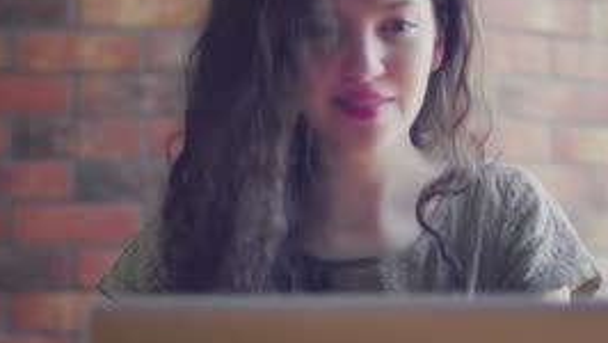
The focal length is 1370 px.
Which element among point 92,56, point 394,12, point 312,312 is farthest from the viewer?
point 92,56

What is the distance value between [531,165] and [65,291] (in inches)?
35.3

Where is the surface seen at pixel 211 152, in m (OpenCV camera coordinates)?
(-0.12, -0.02, 1.77)

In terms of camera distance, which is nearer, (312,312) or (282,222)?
(312,312)

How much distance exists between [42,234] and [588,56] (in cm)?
110

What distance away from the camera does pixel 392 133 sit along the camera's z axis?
65.4 inches

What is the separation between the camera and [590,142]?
2.67 metres

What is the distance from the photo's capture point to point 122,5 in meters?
2.53

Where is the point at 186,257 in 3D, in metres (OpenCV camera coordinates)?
(-0.14, 0.11, 1.69)

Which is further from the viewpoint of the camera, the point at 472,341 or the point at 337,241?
the point at 337,241

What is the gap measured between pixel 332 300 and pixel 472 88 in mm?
1201

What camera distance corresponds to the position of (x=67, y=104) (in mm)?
2526

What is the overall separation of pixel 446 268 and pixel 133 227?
98 centimetres

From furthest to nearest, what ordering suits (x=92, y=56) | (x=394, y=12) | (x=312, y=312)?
(x=92, y=56), (x=394, y=12), (x=312, y=312)

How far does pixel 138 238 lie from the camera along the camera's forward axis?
68.1 inches

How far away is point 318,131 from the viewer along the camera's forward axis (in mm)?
1753

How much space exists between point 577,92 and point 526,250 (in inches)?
42.0

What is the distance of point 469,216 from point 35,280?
1069mm

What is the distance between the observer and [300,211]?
1.75 metres

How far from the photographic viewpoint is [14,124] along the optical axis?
253 cm

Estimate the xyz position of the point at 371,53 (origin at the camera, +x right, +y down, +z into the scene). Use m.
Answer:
(0.08, -0.14, 1.60)

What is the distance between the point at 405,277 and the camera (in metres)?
1.64

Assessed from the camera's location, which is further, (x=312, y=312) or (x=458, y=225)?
(x=458, y=225)
